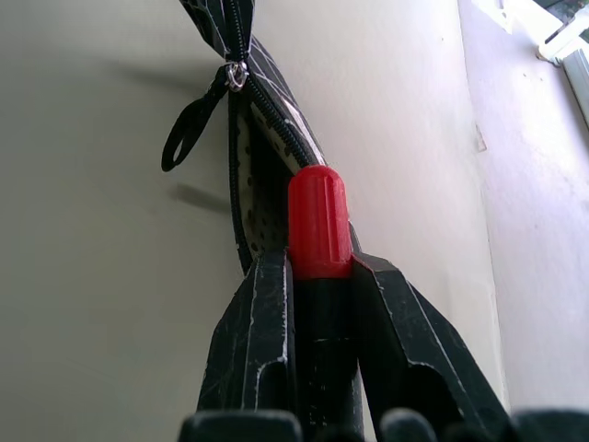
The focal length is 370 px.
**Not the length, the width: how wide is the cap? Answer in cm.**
1.6 centimeters

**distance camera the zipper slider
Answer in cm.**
12.5 centimeters

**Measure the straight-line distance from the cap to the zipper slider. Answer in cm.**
6.5 centimeters

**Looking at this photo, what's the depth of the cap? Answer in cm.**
9.3 centimeters

